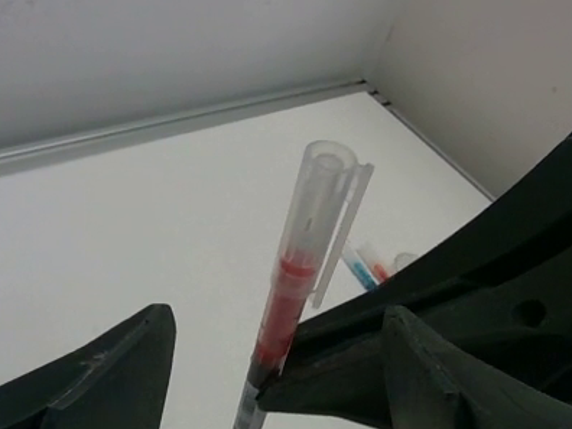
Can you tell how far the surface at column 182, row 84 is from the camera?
71.2 cm
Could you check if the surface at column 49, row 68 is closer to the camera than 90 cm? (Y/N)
Y
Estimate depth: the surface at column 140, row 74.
65.6 cm
